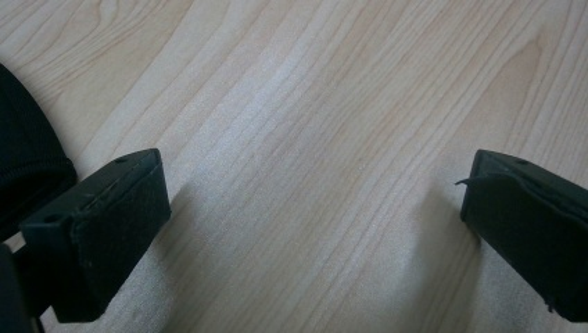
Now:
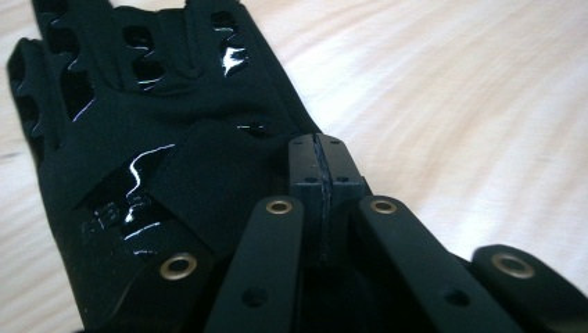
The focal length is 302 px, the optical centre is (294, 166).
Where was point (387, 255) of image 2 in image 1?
on the gripper
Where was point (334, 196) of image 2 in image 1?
moved
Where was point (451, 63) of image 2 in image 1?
out of view
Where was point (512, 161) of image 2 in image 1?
out of view
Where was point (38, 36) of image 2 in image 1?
out of view
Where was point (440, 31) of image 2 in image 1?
out of view
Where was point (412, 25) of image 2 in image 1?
out of view
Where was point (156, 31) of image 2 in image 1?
out of view
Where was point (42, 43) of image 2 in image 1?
out of view
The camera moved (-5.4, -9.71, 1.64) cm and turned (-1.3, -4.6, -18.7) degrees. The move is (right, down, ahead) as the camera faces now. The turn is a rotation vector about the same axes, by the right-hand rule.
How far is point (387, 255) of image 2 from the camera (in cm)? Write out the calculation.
Match in image 1: it moves with the camera, so can't triangulate
Estimated depth ≈ 6.1 cm
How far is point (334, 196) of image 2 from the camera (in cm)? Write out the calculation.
Match in image 1: it moved, so can't triangulate
Estimated depth ≈ 8.3 cm
